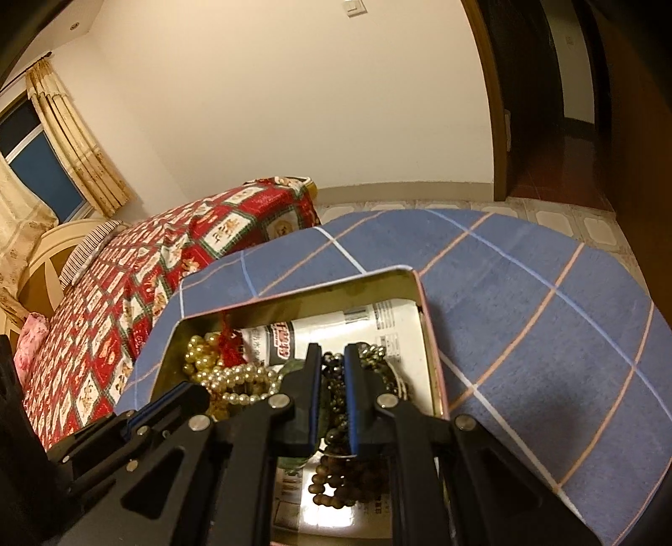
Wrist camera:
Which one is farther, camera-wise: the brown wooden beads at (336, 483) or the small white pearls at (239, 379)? The small white pearls sits farther back.
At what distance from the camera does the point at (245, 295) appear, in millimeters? 248 millimeters from the camera.
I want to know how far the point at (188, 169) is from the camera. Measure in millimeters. Approximately 1703 millimeters.
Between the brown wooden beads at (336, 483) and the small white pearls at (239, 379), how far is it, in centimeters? I get 9.0 centimeters.
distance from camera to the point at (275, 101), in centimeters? Somewhere near 108.0 centimeters.
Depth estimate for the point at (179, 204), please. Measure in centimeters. 201.4 centimeters from the camera.
